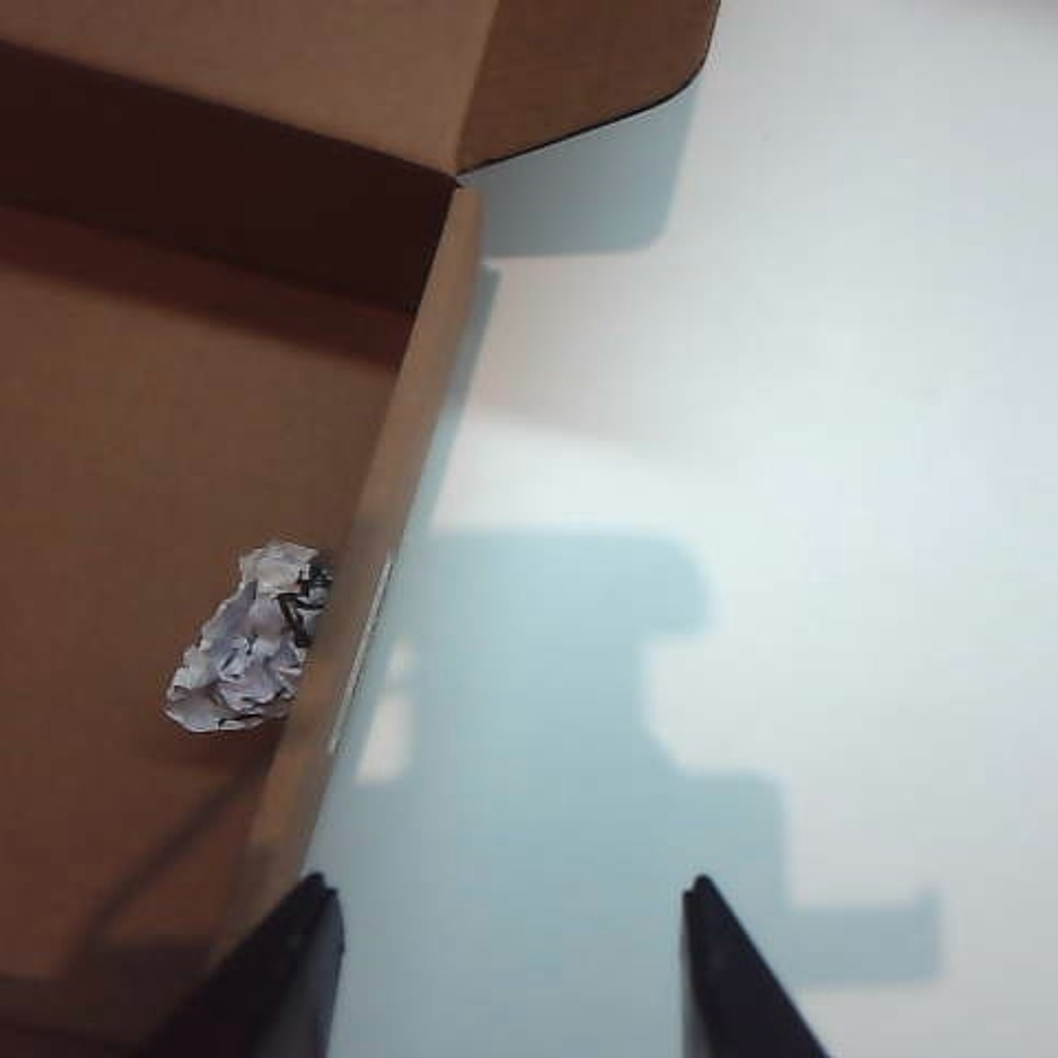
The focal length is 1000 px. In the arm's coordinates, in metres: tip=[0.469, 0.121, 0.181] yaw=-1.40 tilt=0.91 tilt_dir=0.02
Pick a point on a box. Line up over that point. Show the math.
Box: at (188, 225)
Where the gripper would land: (458, 897)
Gap right in the image ≈ -0.078 m
Gap up in the image ≈ 0.155 m
Image right, in the arm's axes = (cos(yaw), sin(yaw)) = (cos(-1.40), sin(-1.40)) = (0.170, -0.985)
Image up, in the arm's axes = (-sin(yaw), cos(yaw)) = (0.985, 0.170)
Move = gap right × image right + gap up × image up = -0.078 × (0.170, -0.985) + 0.155 × (0.985, 0.170) = (0.139, 0.103) m
Target = tip + move = (0.469, 0.121) + (0.139, 0.103) = (0.608, 0.224) m
Distance to move = √(0.139² + 0.103²) = 0.173 m
Lined up already (within 0.02 m)? 0.173 ≥ 0.02, so no
